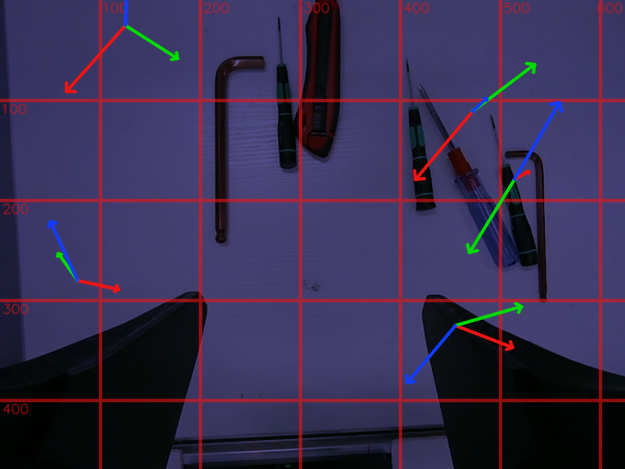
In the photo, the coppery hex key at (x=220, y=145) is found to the left of the gripper.
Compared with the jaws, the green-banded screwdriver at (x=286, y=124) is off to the left.
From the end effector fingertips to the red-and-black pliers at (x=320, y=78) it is two hundred eighty-four millimetres.
